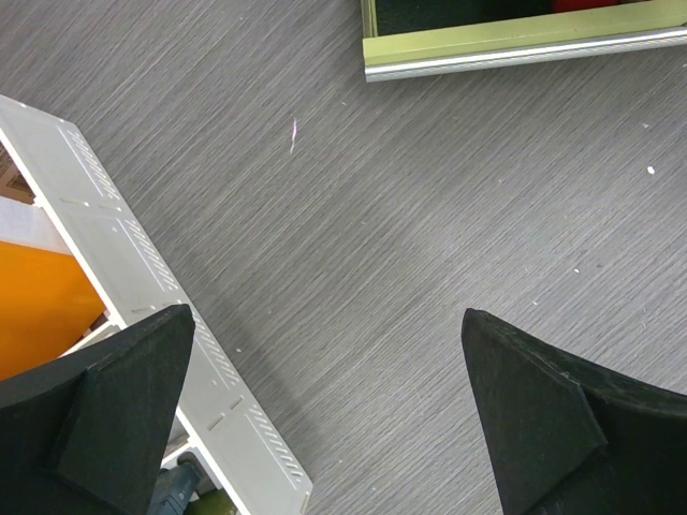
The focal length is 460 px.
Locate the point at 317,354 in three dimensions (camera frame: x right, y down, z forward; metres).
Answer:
(-0.019, 0.069, 0.331)

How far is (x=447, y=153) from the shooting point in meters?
0.321

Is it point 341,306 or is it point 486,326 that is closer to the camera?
point 486,326

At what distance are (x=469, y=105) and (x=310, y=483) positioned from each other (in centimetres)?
28.8

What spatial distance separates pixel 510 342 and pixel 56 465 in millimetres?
96

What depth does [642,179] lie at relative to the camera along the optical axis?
307 millimetres

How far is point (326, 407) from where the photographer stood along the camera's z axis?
13.02 inches

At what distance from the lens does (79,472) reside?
0.083 meters

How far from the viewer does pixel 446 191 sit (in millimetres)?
321

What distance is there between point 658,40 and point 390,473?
308 millimetres

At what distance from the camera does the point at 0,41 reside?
1.173 ft

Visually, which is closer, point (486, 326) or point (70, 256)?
point (486, 326)

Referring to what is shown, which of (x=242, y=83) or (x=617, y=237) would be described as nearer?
(x=617, y=237)

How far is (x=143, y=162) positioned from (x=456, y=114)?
232mm

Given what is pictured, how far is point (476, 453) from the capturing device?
1.048 feet

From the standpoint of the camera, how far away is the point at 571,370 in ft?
0.303

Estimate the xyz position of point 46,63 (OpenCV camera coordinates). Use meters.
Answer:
(-0.232, -0.151, 0.354)

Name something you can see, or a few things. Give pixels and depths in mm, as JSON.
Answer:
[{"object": "white basket", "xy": [116, 247], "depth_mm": 294}]
